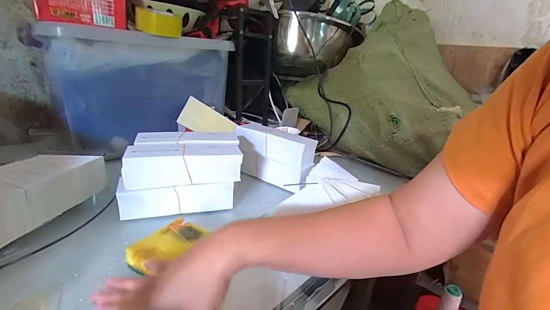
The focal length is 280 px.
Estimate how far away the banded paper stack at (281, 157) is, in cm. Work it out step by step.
Edge pixels: (235, 133), (314, 156)
True size ~ 20.2 cm
Apparent size = sqrt((314 - 235)**2 + (156 - 133)**2) = 82 px
Depth = focal length * true size / apparent size = 280 * 20.2 / 82 = 69.0 cm
